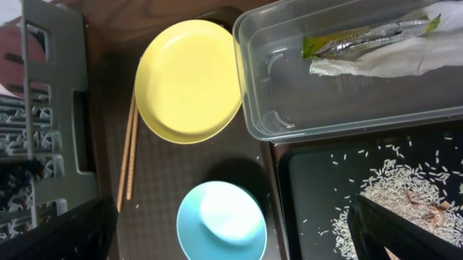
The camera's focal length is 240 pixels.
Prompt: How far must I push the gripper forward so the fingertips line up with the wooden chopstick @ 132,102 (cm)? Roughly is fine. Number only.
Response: 31

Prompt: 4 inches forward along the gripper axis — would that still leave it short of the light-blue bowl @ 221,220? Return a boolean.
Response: true

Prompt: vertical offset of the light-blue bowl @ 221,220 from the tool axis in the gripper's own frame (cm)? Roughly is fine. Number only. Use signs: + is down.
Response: 19

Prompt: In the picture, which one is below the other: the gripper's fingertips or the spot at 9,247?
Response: the spot at 9,247

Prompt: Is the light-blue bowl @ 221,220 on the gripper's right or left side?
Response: left

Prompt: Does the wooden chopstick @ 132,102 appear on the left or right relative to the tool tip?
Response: left

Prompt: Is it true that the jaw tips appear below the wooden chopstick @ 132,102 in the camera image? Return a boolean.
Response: true

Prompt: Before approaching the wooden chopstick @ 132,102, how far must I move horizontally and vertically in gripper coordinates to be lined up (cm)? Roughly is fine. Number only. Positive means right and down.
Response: (-17, 5)

